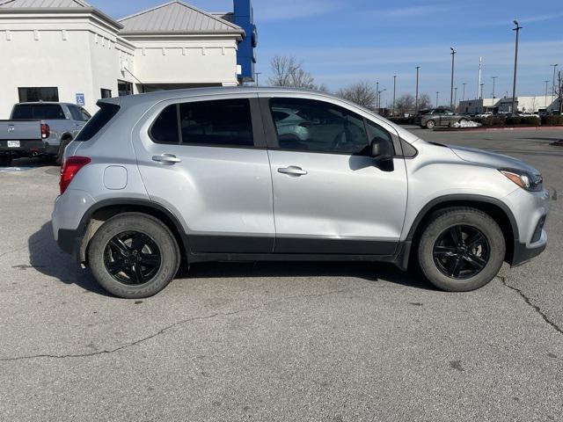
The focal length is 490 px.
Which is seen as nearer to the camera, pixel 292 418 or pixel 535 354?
pixel 292 418

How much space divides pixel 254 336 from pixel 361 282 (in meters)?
1.50

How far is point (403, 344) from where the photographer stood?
360cm

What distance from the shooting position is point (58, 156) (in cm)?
1375

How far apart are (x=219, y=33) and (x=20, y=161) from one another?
17.5 m

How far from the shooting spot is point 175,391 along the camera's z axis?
3.04 m

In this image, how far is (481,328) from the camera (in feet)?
12.6

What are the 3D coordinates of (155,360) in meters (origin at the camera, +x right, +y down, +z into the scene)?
(-0.87, 1.04, 3.40)

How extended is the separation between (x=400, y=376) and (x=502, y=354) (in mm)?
822

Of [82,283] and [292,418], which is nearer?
[292,418]

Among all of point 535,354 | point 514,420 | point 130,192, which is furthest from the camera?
point 130,192

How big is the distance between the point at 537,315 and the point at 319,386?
2.14 metres

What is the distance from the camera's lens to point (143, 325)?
12.9ft

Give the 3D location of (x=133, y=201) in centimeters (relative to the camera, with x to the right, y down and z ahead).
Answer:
(-128, -8, 425)

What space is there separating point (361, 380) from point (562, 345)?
1.58 meters

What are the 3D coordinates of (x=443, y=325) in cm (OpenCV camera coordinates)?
(128, 91, 388)

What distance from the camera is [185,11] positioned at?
3259 cm

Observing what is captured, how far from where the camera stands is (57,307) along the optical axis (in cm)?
429

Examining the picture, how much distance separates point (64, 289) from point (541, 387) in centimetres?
405

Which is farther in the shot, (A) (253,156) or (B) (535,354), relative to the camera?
(A) (253,156)

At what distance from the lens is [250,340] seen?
3.67 meters

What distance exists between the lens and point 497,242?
441 cm

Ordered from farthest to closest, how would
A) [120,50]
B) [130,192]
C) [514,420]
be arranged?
[120,50], [130,192], [514,420]
